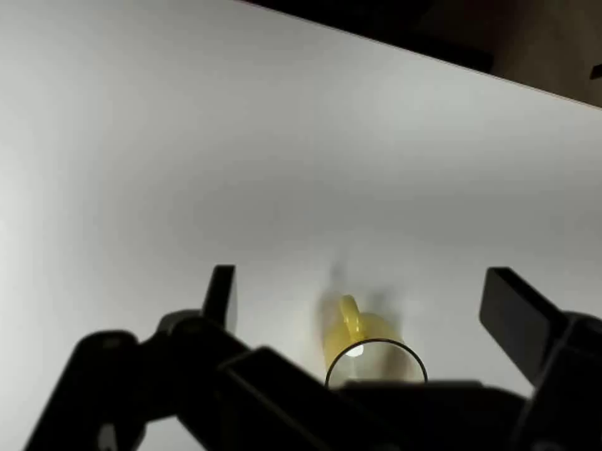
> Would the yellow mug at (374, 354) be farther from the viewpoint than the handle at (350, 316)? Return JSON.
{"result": true}
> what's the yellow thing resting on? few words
a white tabletop
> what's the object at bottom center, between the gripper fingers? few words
a yellow mug
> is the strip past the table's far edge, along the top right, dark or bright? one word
dark
